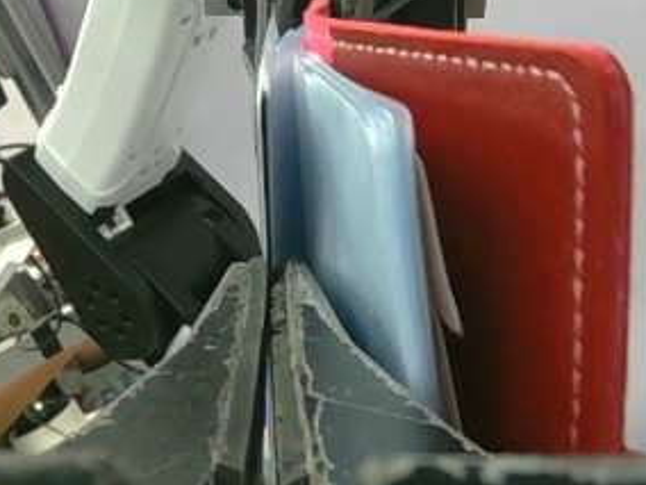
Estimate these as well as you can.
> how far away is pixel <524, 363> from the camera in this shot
About 11.8 cm from the camera.
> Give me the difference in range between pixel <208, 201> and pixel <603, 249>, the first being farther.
42.5 cm farther.
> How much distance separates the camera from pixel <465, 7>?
I'd say 26.2 cm.
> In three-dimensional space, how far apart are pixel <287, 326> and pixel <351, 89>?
approx 3.1 cm
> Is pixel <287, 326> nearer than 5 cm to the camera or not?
no
